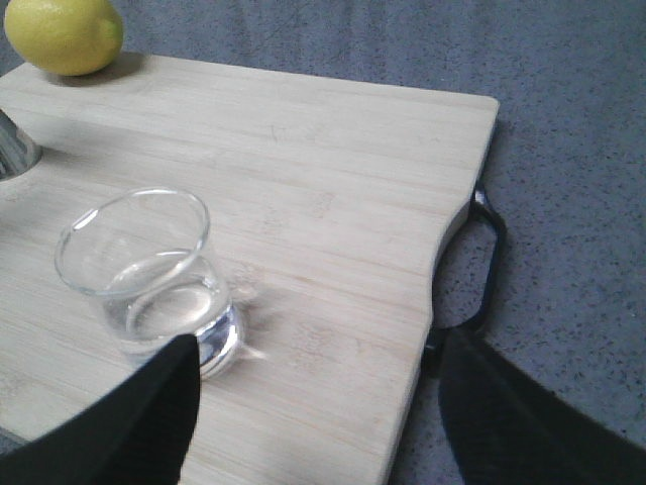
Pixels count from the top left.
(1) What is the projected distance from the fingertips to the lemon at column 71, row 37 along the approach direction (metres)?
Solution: 0.271 m
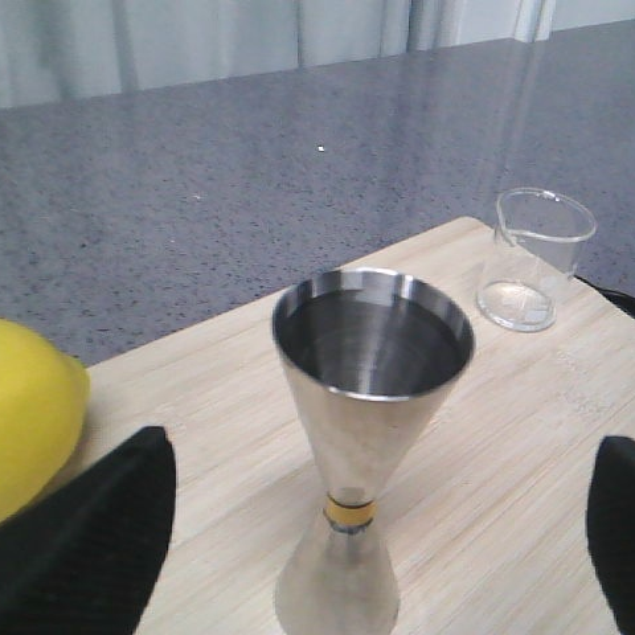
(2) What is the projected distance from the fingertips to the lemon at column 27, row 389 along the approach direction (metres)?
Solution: 0.085 m
